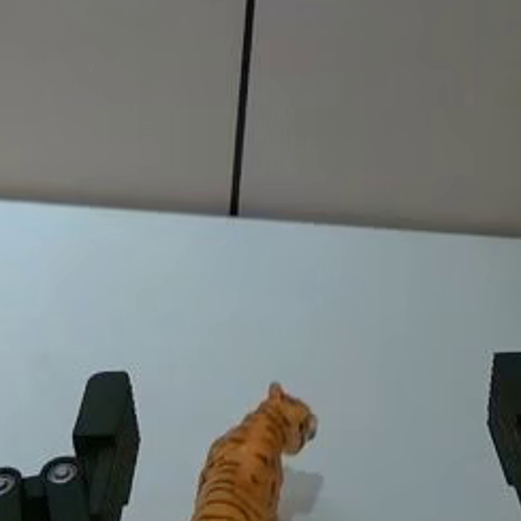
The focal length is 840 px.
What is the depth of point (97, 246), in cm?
43.0
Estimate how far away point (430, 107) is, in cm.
43.7
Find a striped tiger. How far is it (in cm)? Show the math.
Position in the image: (244, 492)
Endpoints: (198, 475), (277, 501)
Size in the image = √((277 − 198)² + (501 − 475)²) = 83 px
True size ≈ 2.6 cm
Depth = focal length × true size / size in the image = 840 × 2.6 / 83 = 26.3 cm
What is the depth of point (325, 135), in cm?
44.5
